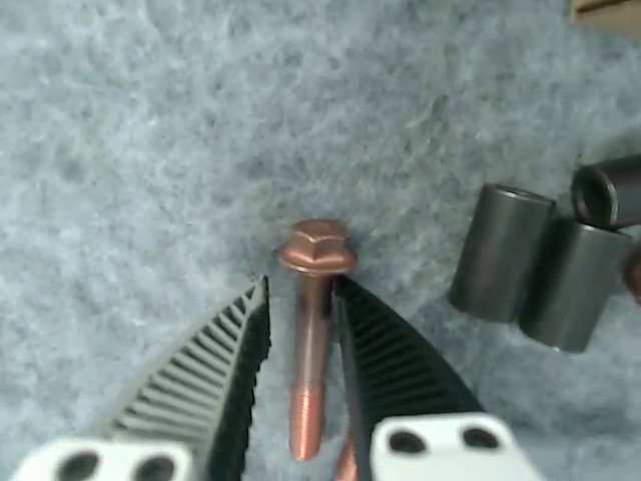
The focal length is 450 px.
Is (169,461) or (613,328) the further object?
(613,328)

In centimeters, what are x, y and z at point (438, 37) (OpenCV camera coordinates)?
(3.0, -5.1, 11.3)

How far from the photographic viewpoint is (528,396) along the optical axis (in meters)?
0.135

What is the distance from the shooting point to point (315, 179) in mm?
120

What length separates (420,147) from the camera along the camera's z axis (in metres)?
0.119

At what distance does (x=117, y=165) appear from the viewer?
11.9 cm

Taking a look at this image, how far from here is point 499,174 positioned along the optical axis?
0.395 ft

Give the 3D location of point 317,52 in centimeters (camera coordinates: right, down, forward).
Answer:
(0.0, -4.8, 11.3)

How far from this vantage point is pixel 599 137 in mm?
118

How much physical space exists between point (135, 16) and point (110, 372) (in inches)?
3.84

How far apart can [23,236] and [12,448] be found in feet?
0.228

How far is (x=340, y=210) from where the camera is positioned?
122mm

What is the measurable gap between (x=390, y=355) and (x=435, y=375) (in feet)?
0.034

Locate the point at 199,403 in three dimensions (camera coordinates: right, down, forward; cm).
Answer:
(-2.2, 3.0, 8.4)

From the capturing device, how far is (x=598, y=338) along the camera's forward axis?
131 millimetres

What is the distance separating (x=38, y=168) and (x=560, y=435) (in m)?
0.168

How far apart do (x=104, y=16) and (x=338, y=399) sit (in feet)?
0.392

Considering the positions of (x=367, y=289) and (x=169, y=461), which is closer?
(x=169, y=461)

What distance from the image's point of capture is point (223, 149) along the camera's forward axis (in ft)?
0.388

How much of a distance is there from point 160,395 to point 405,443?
0.151 ft
